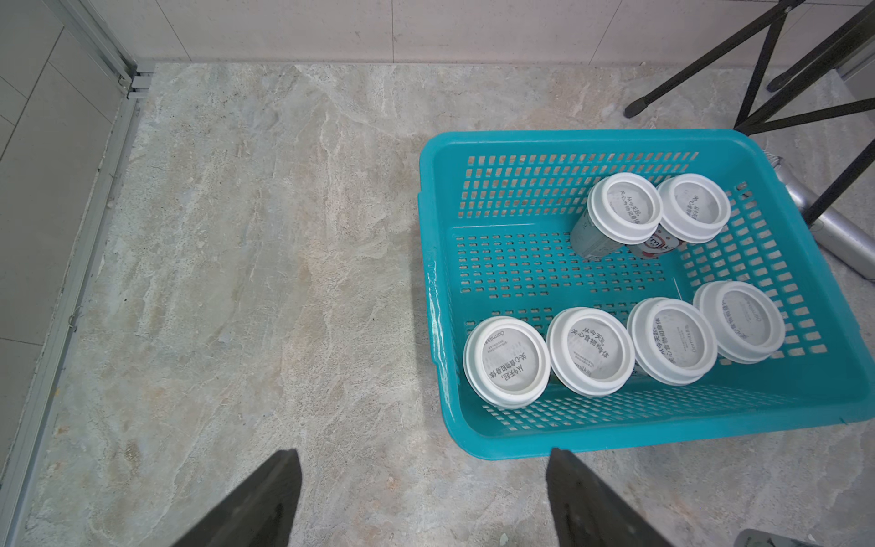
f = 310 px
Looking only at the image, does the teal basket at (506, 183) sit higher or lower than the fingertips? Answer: higher
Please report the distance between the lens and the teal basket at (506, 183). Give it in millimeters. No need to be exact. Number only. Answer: 327
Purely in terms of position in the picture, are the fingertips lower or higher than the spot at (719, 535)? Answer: higher
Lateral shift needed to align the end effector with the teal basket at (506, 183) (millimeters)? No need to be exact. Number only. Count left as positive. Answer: -85
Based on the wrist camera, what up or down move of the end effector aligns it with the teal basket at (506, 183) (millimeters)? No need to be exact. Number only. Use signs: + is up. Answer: 31
